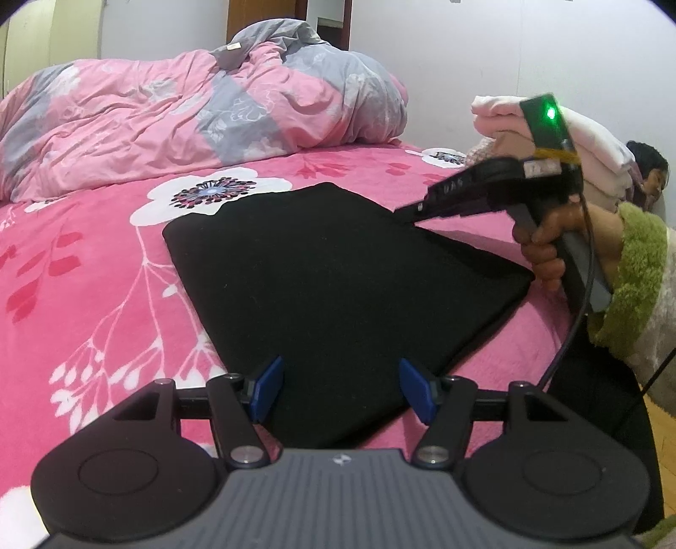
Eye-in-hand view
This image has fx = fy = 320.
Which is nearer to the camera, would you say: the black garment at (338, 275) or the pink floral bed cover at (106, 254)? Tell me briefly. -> The black garment is nearer the lens.
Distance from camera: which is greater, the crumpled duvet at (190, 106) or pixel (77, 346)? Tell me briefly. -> The crumpled duvet at (190, 106), by depth.
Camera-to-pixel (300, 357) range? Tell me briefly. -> Roughly 17.1 cm.
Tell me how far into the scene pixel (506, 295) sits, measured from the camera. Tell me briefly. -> About 22.8 cm.
